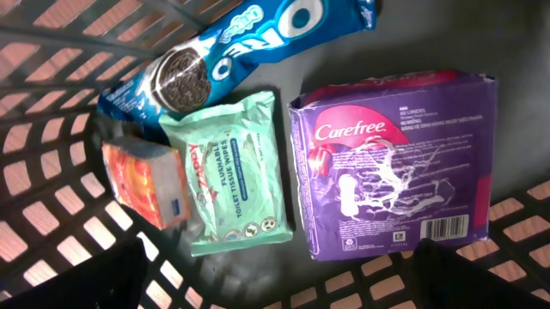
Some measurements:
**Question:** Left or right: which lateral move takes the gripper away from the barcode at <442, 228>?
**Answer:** left

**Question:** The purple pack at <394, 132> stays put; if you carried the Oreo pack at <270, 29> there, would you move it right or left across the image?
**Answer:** right

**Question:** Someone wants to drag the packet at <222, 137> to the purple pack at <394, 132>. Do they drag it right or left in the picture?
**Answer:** right

